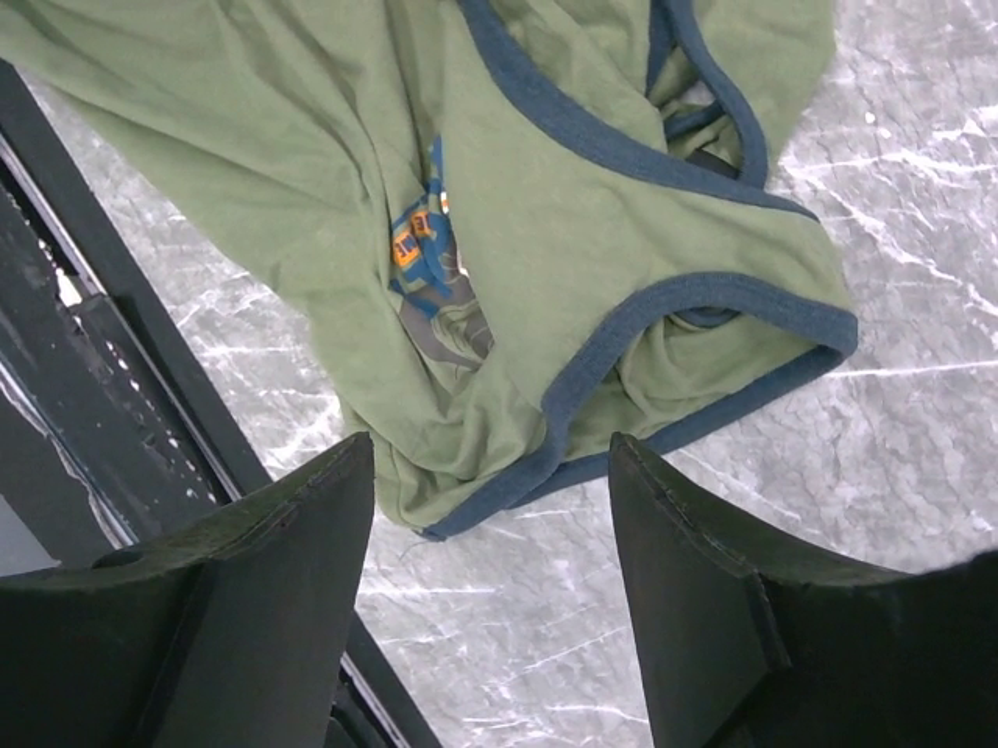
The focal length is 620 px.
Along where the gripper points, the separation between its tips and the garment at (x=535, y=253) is 11.7 cm.
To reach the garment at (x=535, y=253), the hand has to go right.
